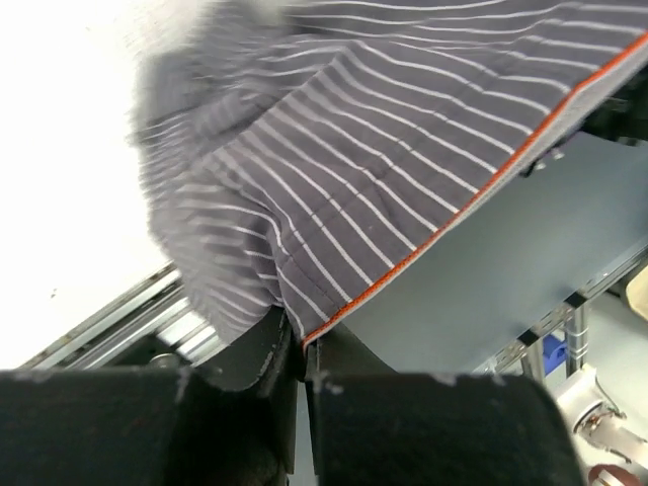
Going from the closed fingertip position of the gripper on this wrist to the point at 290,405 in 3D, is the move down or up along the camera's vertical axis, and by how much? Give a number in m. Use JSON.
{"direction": "down", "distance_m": 0.023}

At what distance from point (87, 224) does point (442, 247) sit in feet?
1.299

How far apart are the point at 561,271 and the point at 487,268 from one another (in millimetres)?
203

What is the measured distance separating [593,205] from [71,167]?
70.0 cm

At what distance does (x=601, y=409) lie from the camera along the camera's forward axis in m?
0.869

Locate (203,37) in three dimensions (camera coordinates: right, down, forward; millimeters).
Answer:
(-86, -151, 284)

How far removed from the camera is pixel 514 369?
789mm

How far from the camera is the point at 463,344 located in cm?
66.3

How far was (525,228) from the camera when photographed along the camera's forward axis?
57.5 cm

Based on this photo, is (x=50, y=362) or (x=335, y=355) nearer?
(x=335, y=355)

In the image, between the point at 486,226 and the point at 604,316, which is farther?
the point at 604,316

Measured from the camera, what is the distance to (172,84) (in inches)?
11.43

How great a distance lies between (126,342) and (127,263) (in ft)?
0.290

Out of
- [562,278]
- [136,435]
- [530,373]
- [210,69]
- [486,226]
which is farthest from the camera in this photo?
[530,373]

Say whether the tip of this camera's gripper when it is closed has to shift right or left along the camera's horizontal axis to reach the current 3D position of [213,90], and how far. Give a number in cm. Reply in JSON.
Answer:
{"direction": "left", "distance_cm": 7.6}

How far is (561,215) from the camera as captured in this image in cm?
59.9

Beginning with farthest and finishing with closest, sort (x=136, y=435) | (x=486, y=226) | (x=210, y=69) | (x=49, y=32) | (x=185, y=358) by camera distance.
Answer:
(x=486, y=226), (x=185, y=358), (x=210, y=69), (x=49, y=32), (x=136, y=435)

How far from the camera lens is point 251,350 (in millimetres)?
87

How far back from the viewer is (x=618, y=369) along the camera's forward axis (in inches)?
80.43

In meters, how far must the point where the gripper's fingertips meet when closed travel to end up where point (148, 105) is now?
0.222

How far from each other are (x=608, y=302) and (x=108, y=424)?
9.341 feet

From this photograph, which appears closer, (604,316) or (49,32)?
(49,32)

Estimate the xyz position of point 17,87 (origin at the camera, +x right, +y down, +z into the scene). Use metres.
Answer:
(-0.195, -0.103, 0.253)

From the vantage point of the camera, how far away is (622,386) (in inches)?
77.85

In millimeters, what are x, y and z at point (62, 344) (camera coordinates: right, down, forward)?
(-233, 87, 354)

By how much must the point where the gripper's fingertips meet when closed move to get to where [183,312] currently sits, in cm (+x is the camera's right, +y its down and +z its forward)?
(-13.2, 4.7, 24.5)

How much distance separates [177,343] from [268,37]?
301 mm
